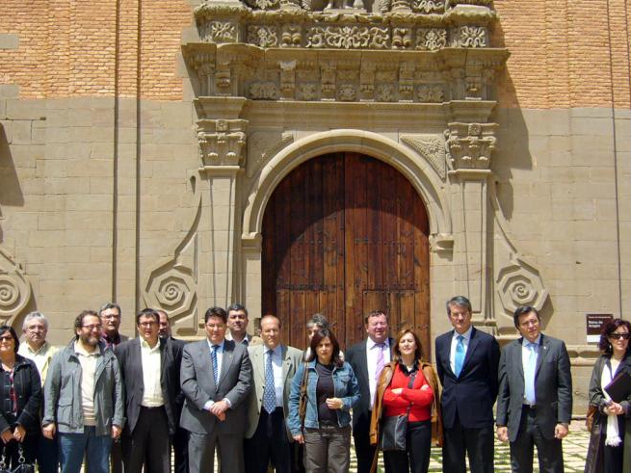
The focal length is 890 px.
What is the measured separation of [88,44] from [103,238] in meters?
2.76

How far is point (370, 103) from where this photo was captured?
1279 cm

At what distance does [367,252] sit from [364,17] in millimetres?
3369

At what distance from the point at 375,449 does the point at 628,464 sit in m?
1.98

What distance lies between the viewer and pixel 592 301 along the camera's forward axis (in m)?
12.8

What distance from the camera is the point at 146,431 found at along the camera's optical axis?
7326 mm

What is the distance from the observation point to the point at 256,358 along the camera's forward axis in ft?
24.7

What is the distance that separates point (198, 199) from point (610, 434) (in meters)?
7.06

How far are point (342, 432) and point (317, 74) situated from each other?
22.5 feet

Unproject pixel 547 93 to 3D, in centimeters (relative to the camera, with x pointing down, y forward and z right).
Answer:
(-210, 1321, 341)

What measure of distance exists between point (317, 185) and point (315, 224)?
1.92ft

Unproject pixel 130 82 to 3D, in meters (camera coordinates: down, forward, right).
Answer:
(-2.19, 12.60, -2.63)

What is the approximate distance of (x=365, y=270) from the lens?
1286 cm

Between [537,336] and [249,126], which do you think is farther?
[249,126]

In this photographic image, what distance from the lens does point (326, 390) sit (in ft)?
23.4

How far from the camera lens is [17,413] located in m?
6.77

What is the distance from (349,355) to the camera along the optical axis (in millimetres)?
7773

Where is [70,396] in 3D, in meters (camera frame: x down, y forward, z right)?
(1.25, 6.92, -1.92)

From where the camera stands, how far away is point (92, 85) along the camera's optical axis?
12485mm

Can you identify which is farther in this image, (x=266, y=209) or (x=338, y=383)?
(x=266, y=209)
